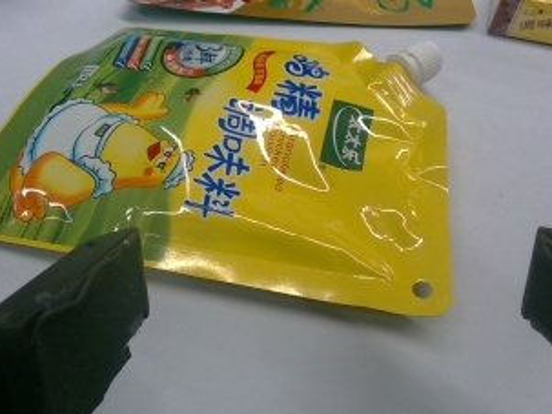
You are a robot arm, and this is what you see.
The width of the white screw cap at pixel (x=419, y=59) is 22 millimeters.
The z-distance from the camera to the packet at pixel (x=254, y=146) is 165 millimeters.
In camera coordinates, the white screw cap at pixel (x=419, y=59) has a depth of 202 millimeters.
